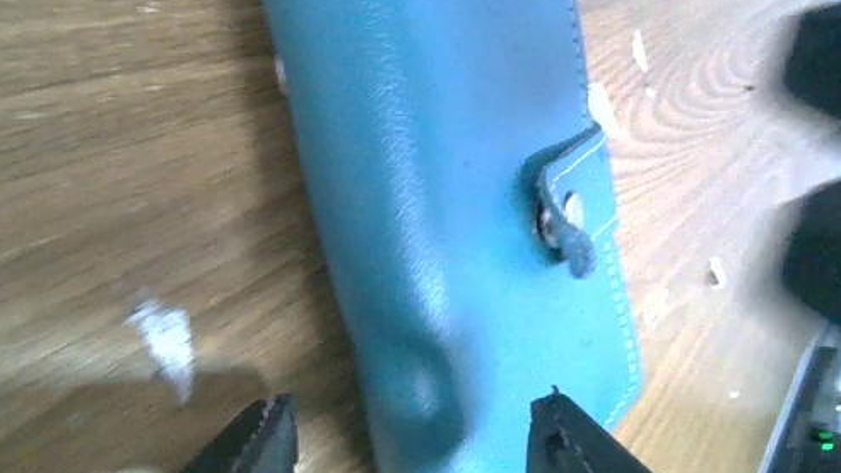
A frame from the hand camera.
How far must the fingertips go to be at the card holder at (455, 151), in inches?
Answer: Around 1.7 inches
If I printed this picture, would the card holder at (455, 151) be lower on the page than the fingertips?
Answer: No
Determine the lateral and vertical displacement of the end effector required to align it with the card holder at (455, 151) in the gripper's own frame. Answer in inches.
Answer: Right: 0.3 inches; up: 1.4 inches
